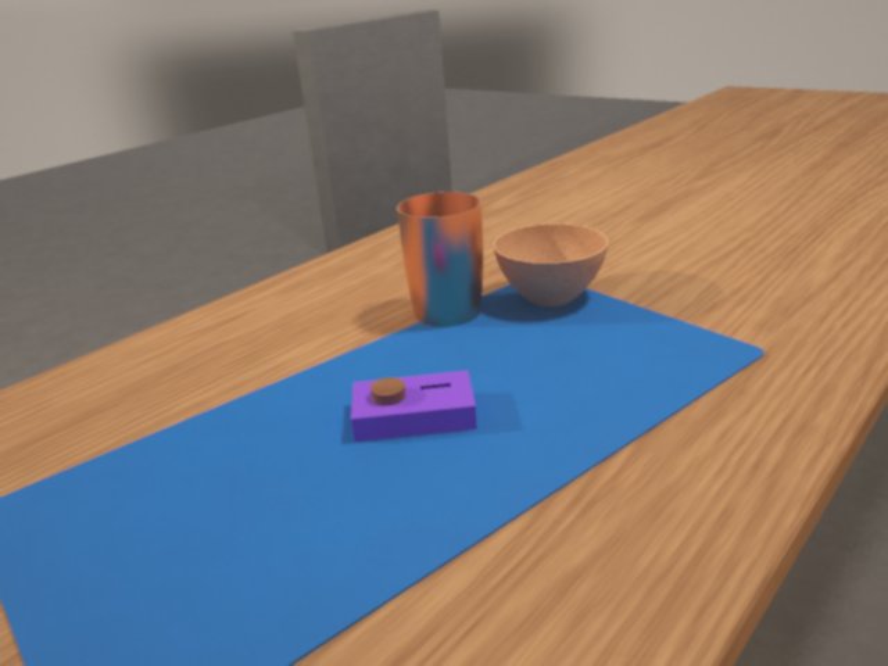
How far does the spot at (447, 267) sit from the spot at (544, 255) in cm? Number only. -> 14.0
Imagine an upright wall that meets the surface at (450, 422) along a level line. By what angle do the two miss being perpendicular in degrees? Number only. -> 90
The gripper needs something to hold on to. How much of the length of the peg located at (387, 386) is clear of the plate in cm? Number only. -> 0.9
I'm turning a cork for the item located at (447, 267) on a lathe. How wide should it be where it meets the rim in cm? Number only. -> 7.3
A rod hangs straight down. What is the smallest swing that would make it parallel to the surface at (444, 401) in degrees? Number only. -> 89
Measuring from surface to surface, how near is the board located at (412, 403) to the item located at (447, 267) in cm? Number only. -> 11.4
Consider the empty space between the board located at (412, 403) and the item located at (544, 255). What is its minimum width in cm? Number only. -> 13.7
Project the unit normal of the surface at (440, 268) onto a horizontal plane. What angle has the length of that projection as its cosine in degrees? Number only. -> 2
